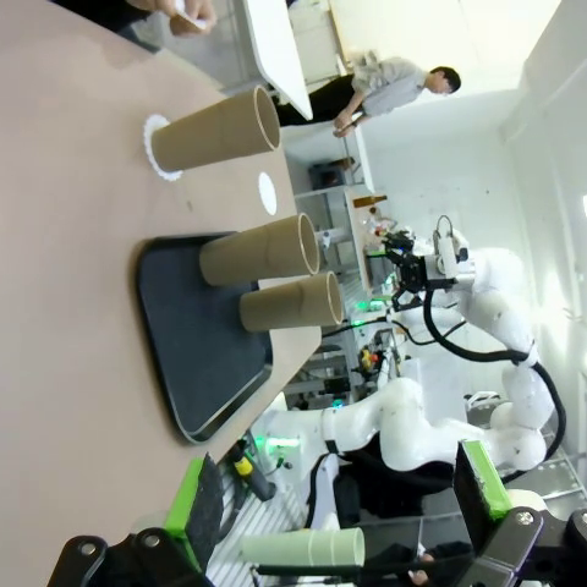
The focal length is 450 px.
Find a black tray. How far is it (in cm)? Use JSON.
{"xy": [210, 363], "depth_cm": 61.3}
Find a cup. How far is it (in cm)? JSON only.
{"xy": [237, 127], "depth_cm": 50.2}
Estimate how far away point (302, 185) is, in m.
4.22
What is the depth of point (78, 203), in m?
0.40
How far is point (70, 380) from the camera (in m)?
0.36
